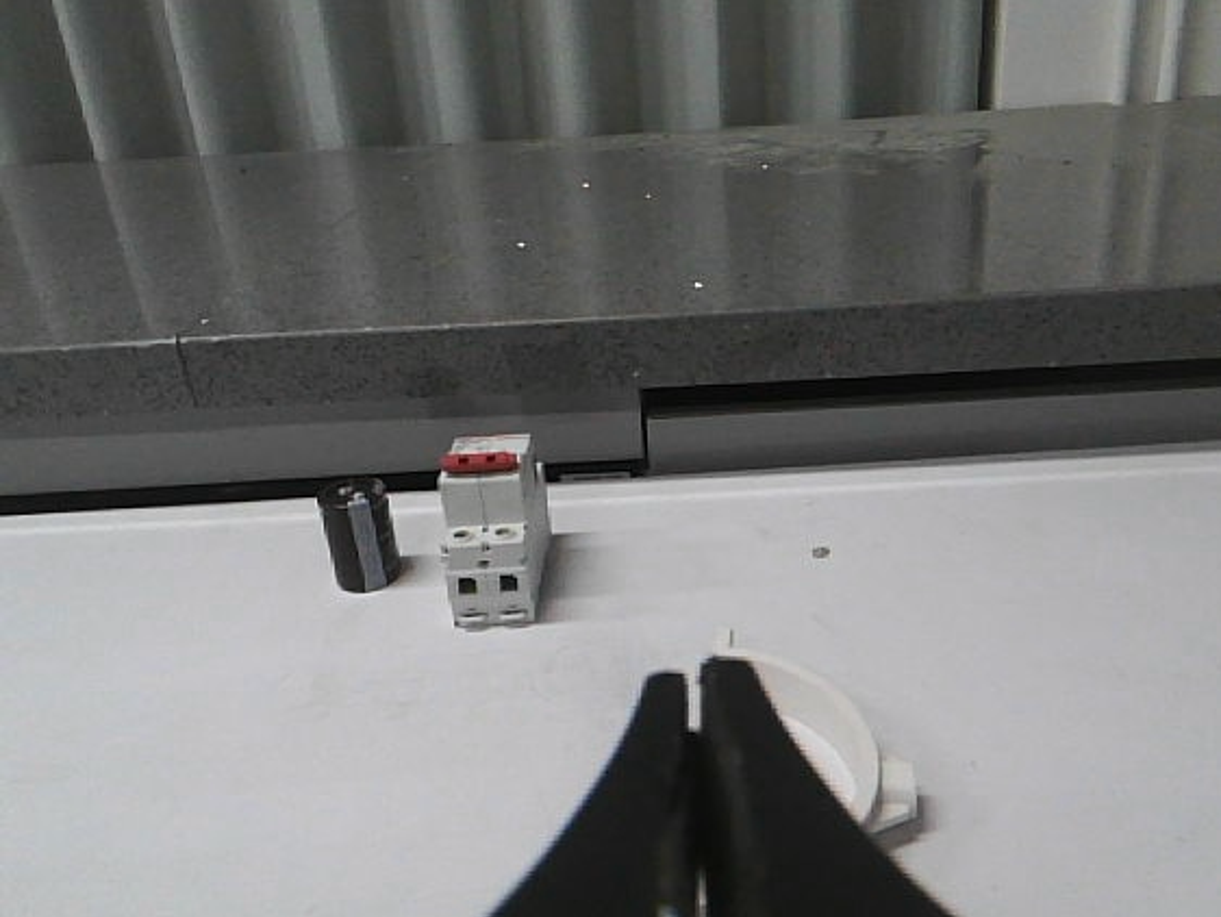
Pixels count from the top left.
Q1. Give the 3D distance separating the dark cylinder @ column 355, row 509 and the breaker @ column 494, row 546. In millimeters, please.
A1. About 73 mm.

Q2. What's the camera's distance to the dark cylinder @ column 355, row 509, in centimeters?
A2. About 47.2 cm.

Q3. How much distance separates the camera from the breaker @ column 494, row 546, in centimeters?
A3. About 44.5 cm.

